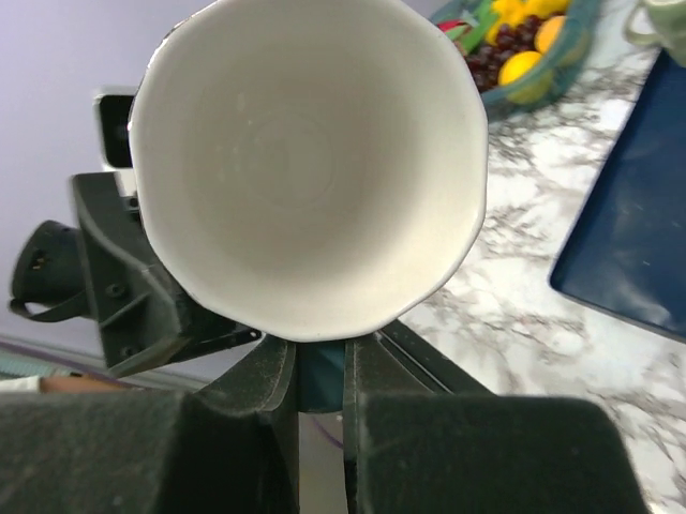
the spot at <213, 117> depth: 11.3 cm
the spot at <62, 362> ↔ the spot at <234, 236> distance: 78.9 cm
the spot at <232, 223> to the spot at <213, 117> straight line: 3.0 cm
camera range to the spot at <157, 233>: 10.3 cm
